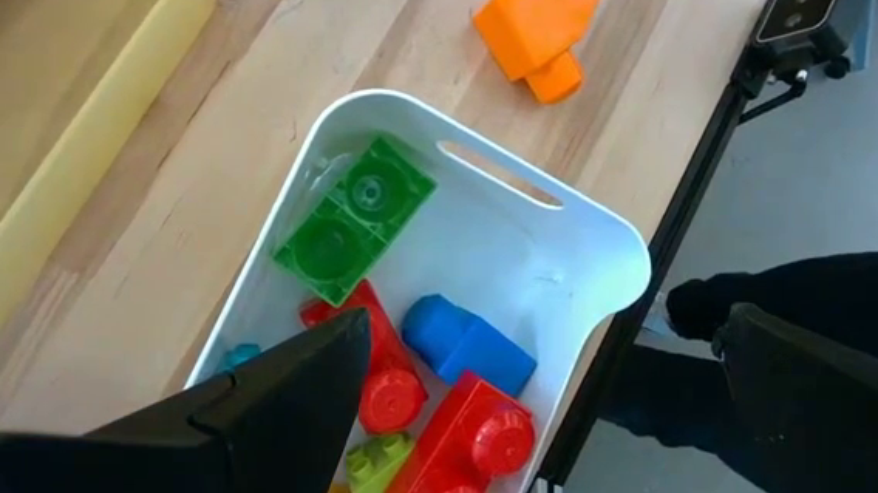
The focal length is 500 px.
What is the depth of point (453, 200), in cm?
24.4
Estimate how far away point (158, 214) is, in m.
0.204
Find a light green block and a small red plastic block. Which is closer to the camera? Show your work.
Light green block: pixel (376, 458), depth ≈ 21.5 cm
Small red plastic block: pixel (475, 442), depth ≈ 18.9 cm
Compare the depths: 18.9 < 21.5
Closer: small red plastic block
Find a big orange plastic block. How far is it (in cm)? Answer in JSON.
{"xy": [534, 19], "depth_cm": 23.0}
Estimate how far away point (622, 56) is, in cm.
28.6
